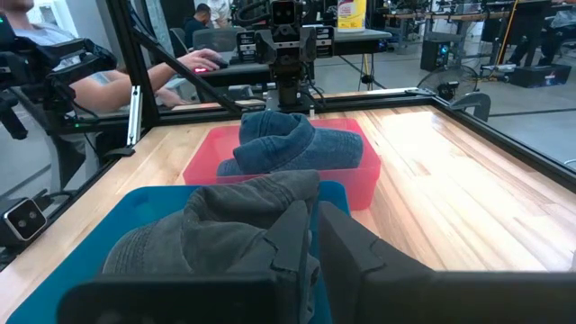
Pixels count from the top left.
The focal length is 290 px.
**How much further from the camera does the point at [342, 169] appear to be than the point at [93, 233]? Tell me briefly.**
Close to 0.071 m.

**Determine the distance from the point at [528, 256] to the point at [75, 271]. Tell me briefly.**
Approximately 0.449 m.

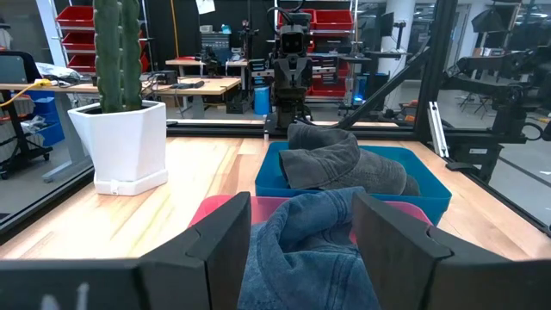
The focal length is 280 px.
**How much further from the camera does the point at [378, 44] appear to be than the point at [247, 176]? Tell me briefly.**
Close to 2.955 m.

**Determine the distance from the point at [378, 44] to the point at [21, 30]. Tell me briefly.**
Approximately 4.391 m.

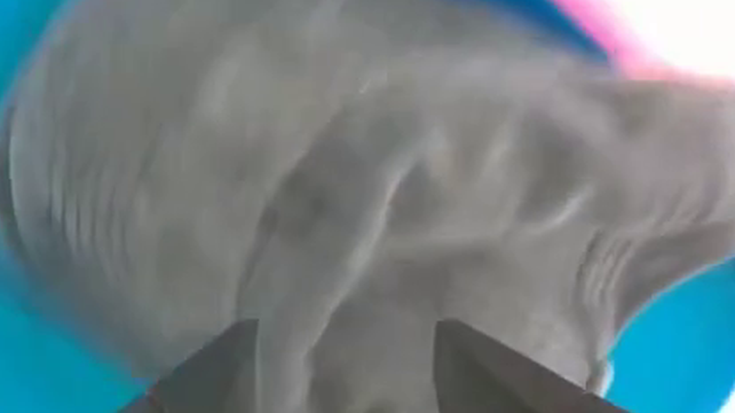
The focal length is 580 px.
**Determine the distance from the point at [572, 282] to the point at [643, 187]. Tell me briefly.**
Approximately 0.035 m.

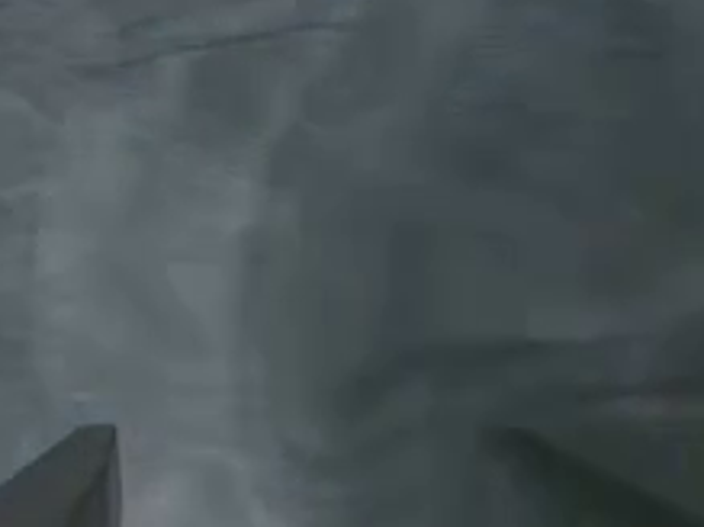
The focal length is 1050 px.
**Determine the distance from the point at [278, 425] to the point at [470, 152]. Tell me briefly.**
Approximately 0.047 m.

